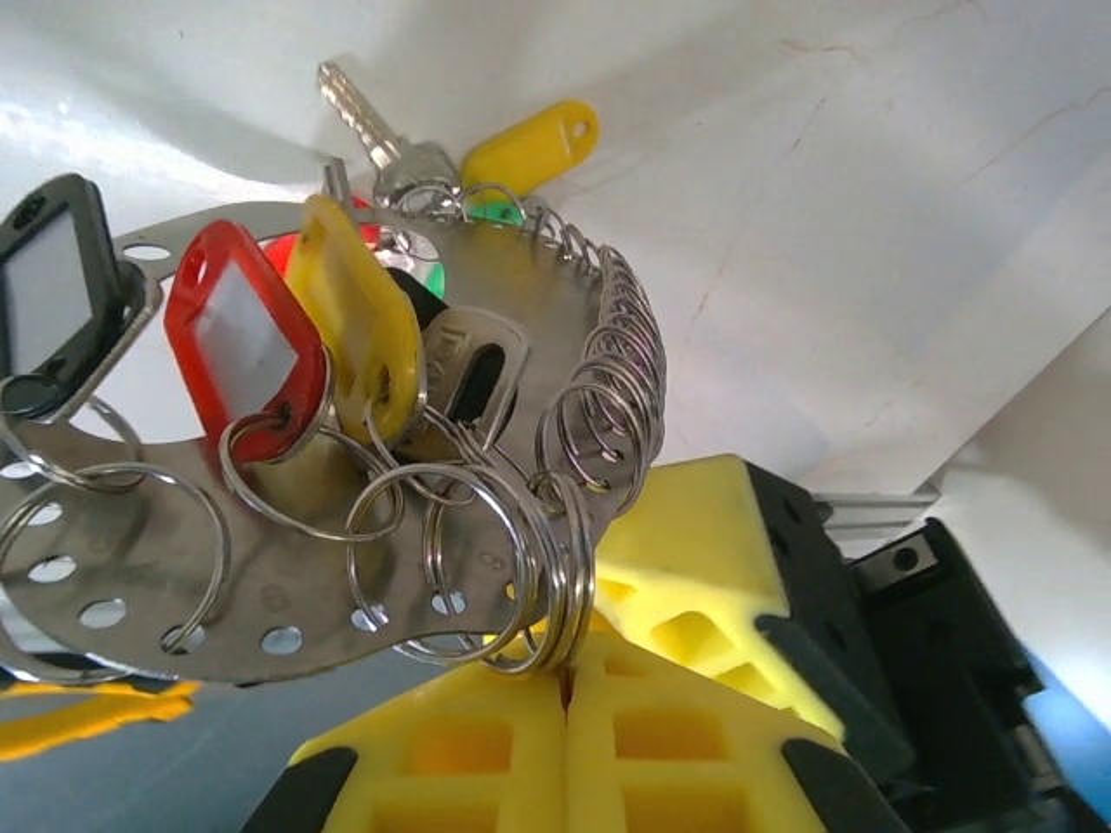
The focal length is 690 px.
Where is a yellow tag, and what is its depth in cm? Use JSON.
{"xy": [549, 143], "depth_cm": 20.6}
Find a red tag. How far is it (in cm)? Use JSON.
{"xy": [245, 342], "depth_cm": 10.0}
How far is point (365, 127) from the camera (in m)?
0.187
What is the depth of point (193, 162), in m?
0.174
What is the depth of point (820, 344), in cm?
37.6
